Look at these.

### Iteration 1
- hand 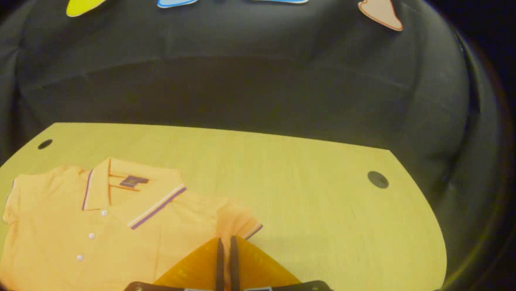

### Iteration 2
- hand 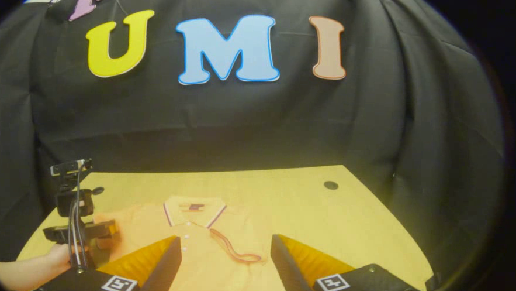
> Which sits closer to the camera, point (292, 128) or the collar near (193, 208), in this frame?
the collar near (193, 208)
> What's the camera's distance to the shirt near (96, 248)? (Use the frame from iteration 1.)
121 millimeters
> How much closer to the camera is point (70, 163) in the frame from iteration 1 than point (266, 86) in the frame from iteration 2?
387 millimeters
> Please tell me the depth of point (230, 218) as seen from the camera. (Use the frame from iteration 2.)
427 millimeters
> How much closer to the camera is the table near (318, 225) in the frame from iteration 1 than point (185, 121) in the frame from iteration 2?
399 millimeters
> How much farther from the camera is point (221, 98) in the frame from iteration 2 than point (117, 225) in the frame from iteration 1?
451 millimeters
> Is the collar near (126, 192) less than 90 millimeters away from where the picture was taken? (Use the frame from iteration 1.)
no
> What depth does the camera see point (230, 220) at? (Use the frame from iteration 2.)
421 millimeters
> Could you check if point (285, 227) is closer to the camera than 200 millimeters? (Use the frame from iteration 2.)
no
